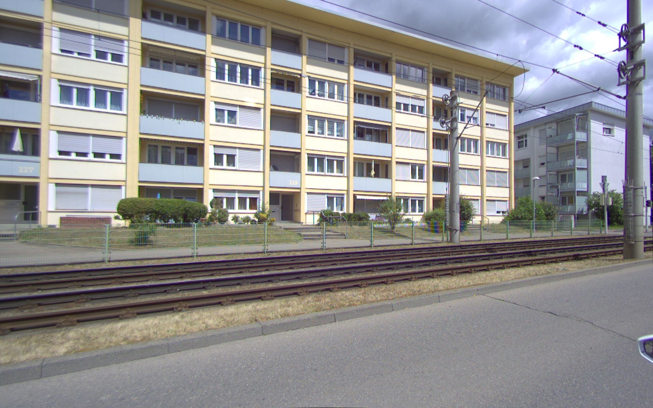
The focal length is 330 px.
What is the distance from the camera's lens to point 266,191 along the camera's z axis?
21.9 metres

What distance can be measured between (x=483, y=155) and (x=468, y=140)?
6.35ft

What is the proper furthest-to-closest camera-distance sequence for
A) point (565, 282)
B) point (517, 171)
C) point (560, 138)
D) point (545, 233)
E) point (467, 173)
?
point (517, 171)
point (560, 138)
point (467, 173)
point (545, 233)
point (565, 282)

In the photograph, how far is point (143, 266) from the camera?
9.24 m

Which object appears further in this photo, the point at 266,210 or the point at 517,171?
the point at 517,171

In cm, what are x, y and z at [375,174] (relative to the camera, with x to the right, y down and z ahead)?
(390, -258, 2790)

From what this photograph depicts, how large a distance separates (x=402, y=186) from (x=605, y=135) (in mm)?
31585

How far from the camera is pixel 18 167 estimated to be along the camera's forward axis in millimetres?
16611

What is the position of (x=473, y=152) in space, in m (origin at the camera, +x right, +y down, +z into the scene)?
(13.08, -4.67, 30.29)

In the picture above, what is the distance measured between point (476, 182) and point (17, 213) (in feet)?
107

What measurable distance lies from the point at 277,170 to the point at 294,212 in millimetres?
3202

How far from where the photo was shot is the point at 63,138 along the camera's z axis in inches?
695

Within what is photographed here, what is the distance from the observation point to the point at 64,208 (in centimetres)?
1754

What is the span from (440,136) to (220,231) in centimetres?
2168

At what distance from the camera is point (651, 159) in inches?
1938

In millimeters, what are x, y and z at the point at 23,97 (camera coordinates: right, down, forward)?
(-15264, -5227, 16758)

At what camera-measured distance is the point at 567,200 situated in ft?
135

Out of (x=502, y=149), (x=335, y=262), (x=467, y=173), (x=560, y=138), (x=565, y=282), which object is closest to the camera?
(x=565, y=282)

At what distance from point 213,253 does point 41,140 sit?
41.9 feet

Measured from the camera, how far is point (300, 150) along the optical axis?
22.9 m

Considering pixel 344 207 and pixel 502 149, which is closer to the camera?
pixel 344 207

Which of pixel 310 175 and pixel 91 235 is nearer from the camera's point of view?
pixel 91 235

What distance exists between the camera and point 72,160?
697 inches
